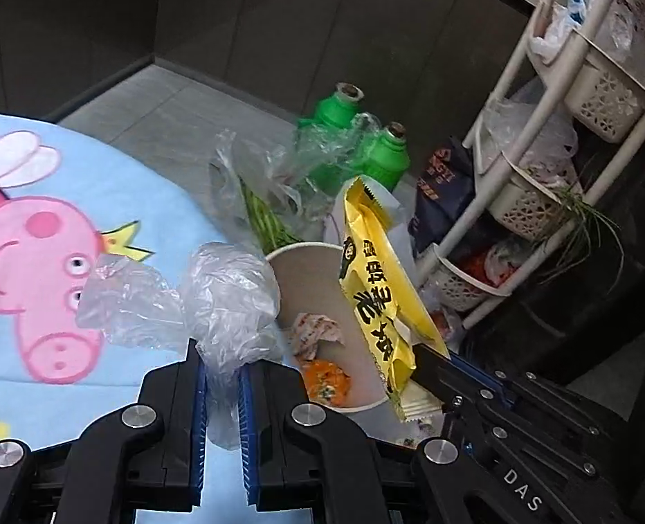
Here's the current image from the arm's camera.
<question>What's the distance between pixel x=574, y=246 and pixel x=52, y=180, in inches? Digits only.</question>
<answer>34.3</answer>
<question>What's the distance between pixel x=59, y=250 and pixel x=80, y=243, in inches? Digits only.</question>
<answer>0.7</answer>
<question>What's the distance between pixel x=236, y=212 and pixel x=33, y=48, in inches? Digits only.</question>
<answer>27.7</answer>
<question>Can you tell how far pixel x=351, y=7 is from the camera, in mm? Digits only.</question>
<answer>1080</answer>
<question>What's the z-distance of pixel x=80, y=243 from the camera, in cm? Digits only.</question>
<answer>26.9</answer>
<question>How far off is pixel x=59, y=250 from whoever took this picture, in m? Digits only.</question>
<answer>0.259</answer>
